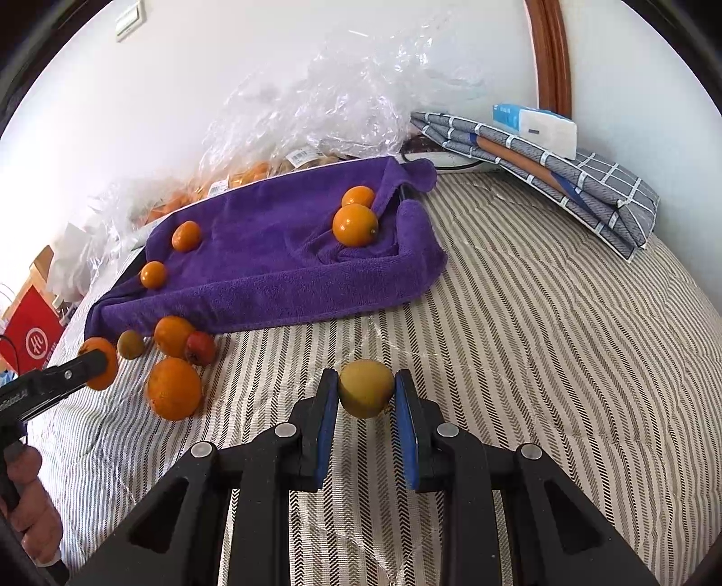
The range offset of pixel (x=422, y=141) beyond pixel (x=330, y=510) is 23.5 cm.
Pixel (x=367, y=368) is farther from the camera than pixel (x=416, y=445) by 3.9 cm.
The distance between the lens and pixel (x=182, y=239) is 27.3 cm.
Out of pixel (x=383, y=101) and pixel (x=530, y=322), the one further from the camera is pixel (x=383, y=101).
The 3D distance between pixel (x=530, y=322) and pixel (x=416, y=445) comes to 11.9 cm.
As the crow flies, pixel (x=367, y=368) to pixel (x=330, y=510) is 6.7 cm.
